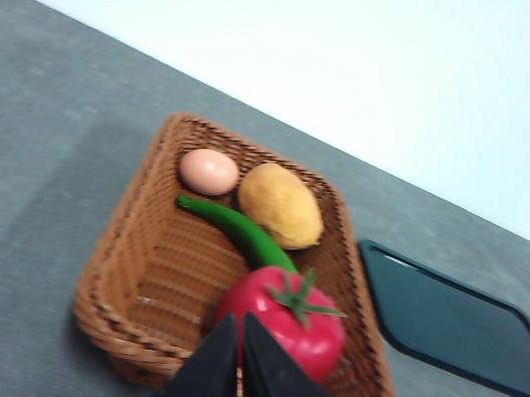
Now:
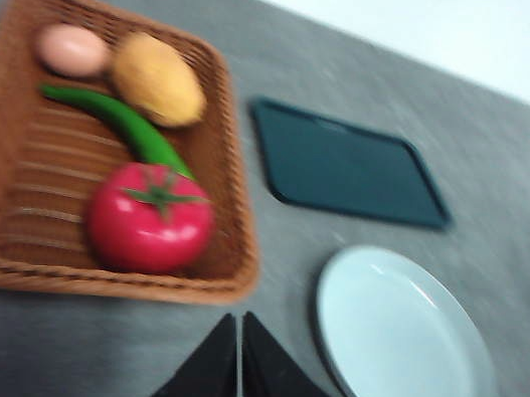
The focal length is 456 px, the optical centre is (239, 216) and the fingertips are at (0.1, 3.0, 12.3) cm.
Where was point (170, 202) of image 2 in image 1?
[306, 310]
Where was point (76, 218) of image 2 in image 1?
[199, 320]
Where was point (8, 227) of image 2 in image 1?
[135, 316]
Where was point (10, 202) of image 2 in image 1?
[139, 292]
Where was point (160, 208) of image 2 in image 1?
[296, 314]
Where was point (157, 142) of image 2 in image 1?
[281, 257]
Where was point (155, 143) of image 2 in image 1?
[279, 257]
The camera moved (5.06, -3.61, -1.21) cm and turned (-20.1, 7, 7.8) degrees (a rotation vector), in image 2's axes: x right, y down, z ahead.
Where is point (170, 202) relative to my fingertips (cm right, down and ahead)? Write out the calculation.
Match in image 1: (306, 310)
Lens distortion: small
Without the rotation = (306, 310) rotated by (20.1, -7, -7.8) degrees = (250, 142)
Disparity in x = 250 - 170 = 80 px
Pixels from centre = 250 - 239 = 11 px
Depth = (focal length * move right - pixels from centre * move ahead) / disparity = (456 * 5.06 - 11 * (-1.21)) / 80 = (2307.36 - (-13.31)) / 80 = 2320.67 / 80 = 29.0 cm
Right of the camera = (x - centre x) * depth / focal length = (170 - 239) * 29.0 / 456 = -4.4 cm
Down from the camera = (y - centre y) * depth / focal length = (202 - 216) * 29.0 / 456 = -0.9 cm
From the fingertips = (right, down, depth) - fingertips = (-4.4, -0.9, 29.0) - (0.1, 3.0, 12.3) = (-4.5, -3.9, 16.7) cm
Between the fingers? no
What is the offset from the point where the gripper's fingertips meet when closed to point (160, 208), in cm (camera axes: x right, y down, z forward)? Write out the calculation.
Match in image 1: (296, 314)
Lens distortion: small
Without the rotation = (296, 314) rotated by (20.1, -7, -7.8) degrees = (241, 148)
Disparity in x = 241 - 160 = 81 px
Pixels from centre = 241 - 239 = 2 px
Depth = (focal length * move right - pixels from centre * move ahead) / disparity = (456 * 5.06 - 2 * (-1.21)) / 81 = (2307.36 - (-2.42)) / 81 = 2309.78 / 81 = 28.5 cm
Right of the camera = (x - centre x) * depth / focal length = (160 - 239) * 28.5 / 456 = -4.9 cm
Down from the camera = (y - centre y) * depth / focal length = (208 - 216) * 28.5 / 456 = -0.5 cm
From the fingertips = (right, down, depth) - fingertips = (-4.9, -0.5, 28.5) - (0.1, 3.0, 12.3) = (-5.0, -3.5, 16.2) cm
Between the fingers? no
